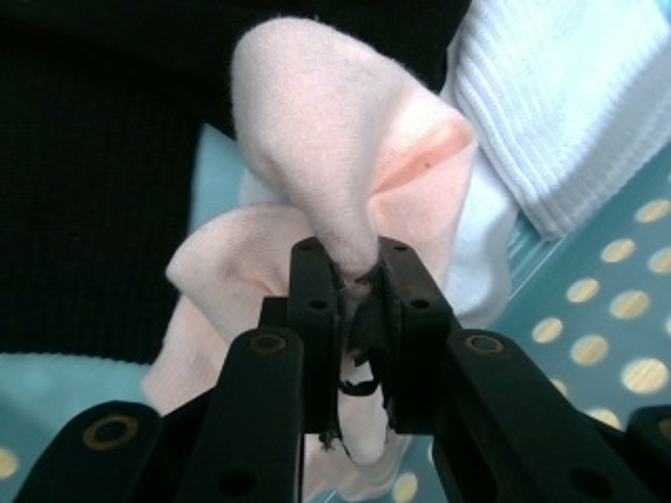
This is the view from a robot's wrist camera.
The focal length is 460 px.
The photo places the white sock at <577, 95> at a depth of 13.6 centimeters.
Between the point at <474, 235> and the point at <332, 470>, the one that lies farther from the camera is the point at <474, 235>.
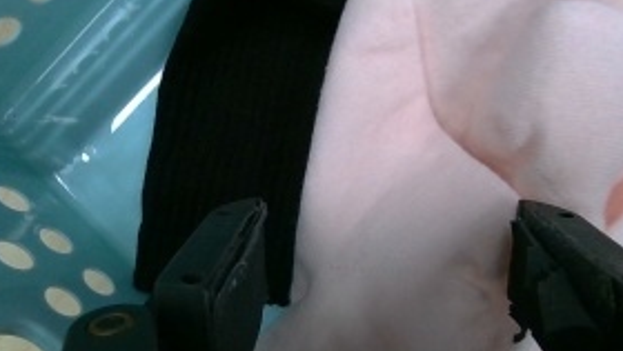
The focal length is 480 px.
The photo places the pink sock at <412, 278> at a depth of 8.9 centimeters.
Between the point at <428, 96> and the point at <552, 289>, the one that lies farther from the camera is the point at <428, 96>.
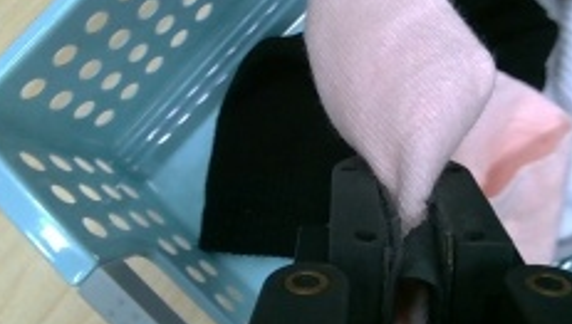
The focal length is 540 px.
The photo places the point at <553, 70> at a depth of 21.4 centimeters.
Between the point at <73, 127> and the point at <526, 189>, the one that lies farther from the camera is the point at <73, 127>.
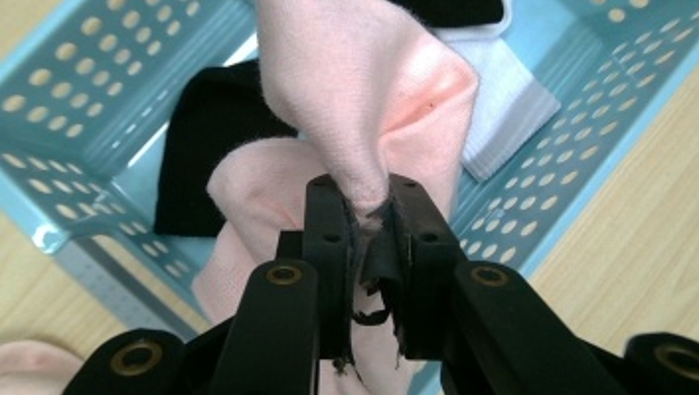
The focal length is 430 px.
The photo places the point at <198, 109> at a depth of 23.4 centimeters.
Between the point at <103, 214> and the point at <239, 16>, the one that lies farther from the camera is the point at <239, 16>.
